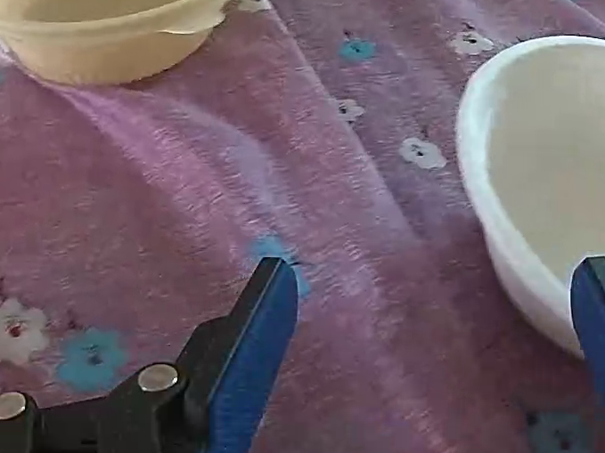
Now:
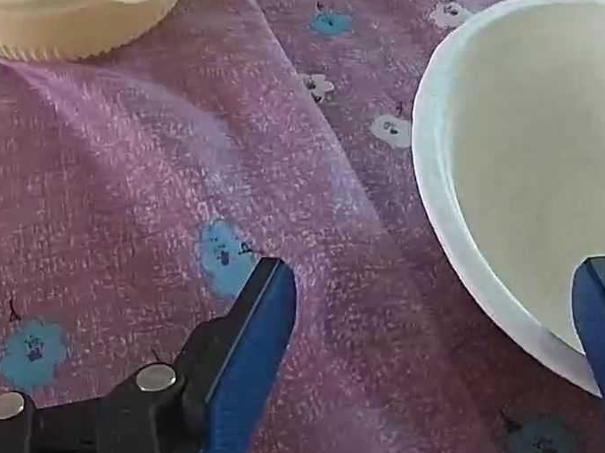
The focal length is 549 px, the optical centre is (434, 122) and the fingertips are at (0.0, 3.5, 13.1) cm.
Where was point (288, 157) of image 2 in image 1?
[330, 177]
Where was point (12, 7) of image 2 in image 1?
[59, 35]
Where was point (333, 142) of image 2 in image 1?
[369, 164]
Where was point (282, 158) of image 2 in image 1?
[325, 179]
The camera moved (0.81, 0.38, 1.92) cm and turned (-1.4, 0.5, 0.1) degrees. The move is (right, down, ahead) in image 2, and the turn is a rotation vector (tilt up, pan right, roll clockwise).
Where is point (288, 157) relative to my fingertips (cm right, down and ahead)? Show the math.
In image 1: (330, 177)
Lens distortion: small
Without the rotation = (330, 177) rotated by (1.4, -0.5, -0.1) degrees = (325, 164)
Disparity in x = 325 - 288 = 37 px
Pixels from centre = 325 - 434 = -109 px
Depth = (focal length * move right - pixels from centre * move ahead) / disparity = (549 * 0.81 - (-109) * 1.92) / 37 = (444.69 - (-209.28)) / 37 = 653.97 / 37 = 17.7 cm
Right of the camera: about -4.9 cm
Down from the camera: about 1.2 cm
Offset = (right, down, depth) - fingertips = (-4.9, 1.2, 17.7) - (0.0, 3.5, 13.1) = (-4.9, -2.3, 4.6) cm
Between the fingers? no
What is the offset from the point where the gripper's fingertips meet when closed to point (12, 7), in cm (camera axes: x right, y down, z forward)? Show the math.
In image 1: (59, 35)
Lens distortion: too large to triangulate
Estimated depth: about 14.1 cm
Right of the camera: about -14.2 cm
Down from the camera: about -3.9 cm
Offset = (right, down, depth) - fingertips = (-14.2, -3.9, 14.1) - (0.0, 3.5, 13.1) = (-14.2, -7.4, 1.0) cm
Between the fingers? no
